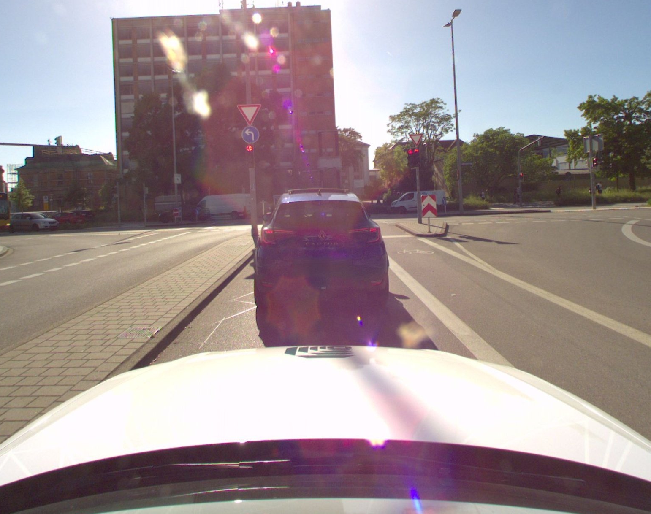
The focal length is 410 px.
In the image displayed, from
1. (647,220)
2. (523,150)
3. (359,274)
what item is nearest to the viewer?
(359,274)

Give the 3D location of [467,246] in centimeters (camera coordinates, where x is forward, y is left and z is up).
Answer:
(1107, -374, 31)

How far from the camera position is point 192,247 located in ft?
41.3

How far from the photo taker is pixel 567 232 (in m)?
13.6

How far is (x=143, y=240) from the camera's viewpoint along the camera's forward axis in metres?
16.0

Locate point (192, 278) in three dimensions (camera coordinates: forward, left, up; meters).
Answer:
(7.04, 2.27, -0.33)

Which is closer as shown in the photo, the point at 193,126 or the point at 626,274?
the point at 626,274

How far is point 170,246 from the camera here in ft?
43.4

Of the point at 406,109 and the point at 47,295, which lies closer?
the point at 47,295

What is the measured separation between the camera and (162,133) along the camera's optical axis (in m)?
48.0

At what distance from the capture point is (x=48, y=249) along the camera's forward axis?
15185 millimetres

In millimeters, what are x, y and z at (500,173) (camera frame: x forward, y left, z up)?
(50711, -21657, 10401)

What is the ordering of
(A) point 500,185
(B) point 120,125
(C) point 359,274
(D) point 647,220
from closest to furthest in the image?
(C) point 359,274, (D) point 647,220, (A) point 500,185, (B) point 120,125

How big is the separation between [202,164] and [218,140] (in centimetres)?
492

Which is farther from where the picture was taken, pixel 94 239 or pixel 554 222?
pixel 94 239

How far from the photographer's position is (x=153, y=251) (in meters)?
12.2

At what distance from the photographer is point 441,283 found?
22.9 ft

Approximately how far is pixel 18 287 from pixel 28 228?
2765 centimetres

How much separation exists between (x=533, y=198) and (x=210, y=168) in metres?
37.5

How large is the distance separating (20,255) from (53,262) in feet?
11.9

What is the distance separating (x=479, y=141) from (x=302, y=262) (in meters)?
43.6

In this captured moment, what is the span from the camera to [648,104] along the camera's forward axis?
1744 inches

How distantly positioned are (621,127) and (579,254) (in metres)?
44.1
